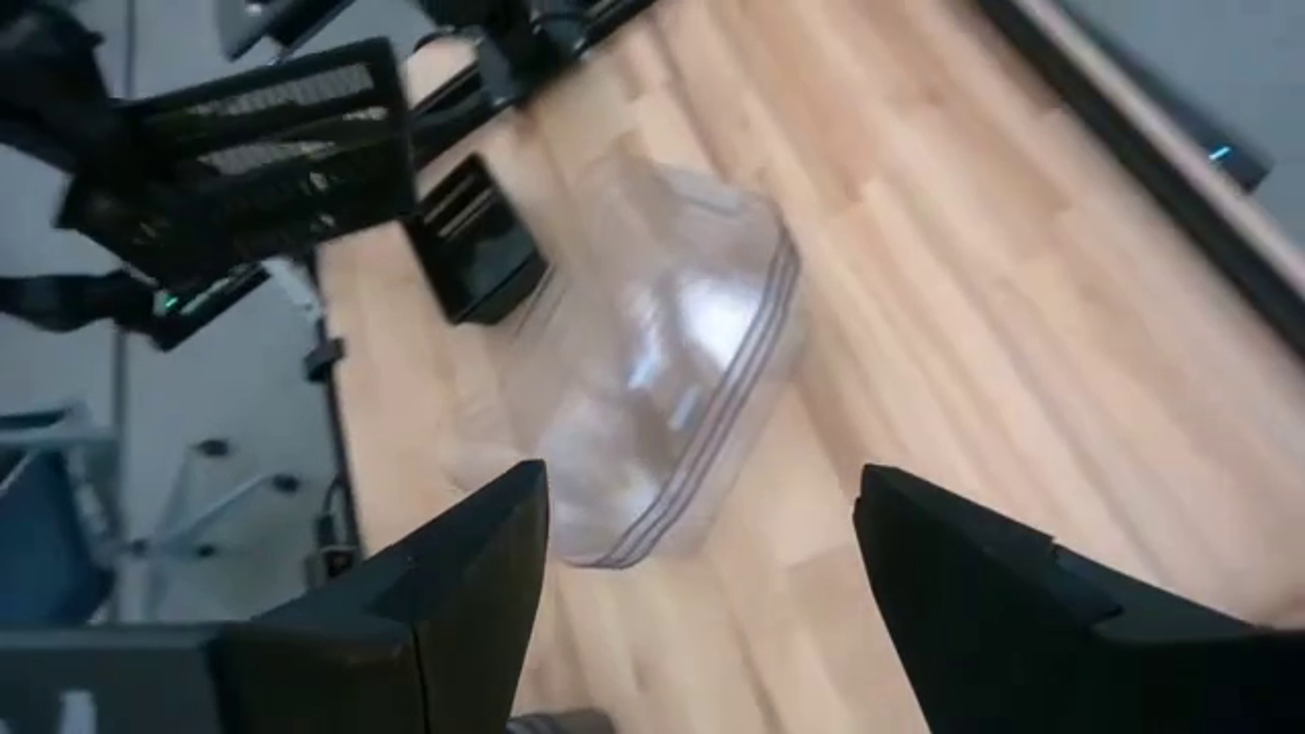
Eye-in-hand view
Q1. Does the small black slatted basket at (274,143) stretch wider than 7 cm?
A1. yes

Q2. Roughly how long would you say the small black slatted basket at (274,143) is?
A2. 17.8 cm

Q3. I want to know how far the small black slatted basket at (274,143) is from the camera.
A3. 33.5 cm

